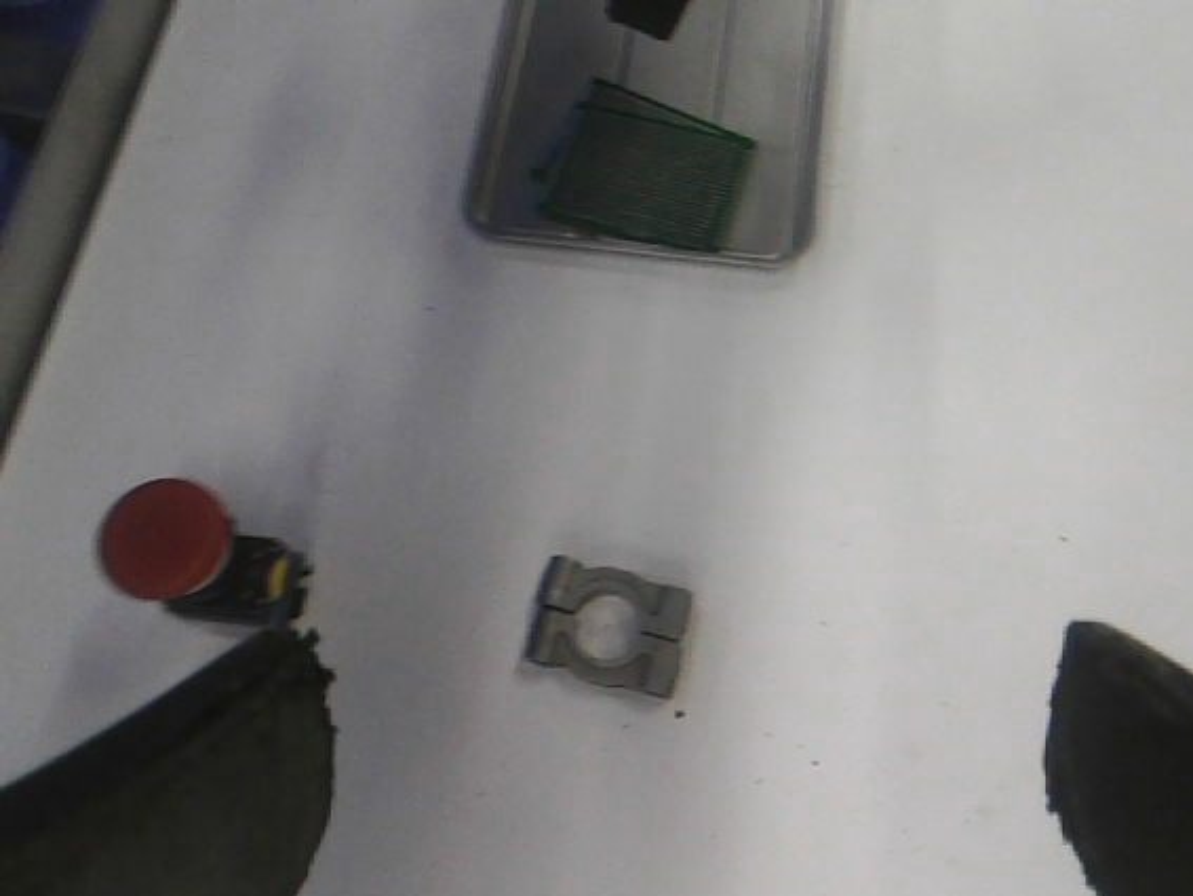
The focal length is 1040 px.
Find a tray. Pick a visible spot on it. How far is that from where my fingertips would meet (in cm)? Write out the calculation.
Where the fingertips would meet: pixel (672, 759), depth ≈ 11.6 cm
Tray: pixel (742, 64), depth ≈ 47.0 cm
Ahead = object depth - fingertip depth = 47.0 - 11.6 = 35.4 cm
Right of the fingertips ≈ 3.1 cm
Down from the fingertips ≈ -21.3 cm
Straight-line distance = √(ahead² + right² + down²) = √(35.4² + 3.1² + (-21.3)²) = 41.4 cm
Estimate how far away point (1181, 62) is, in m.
0.462
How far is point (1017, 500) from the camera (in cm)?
38.7
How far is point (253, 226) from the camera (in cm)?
44.4
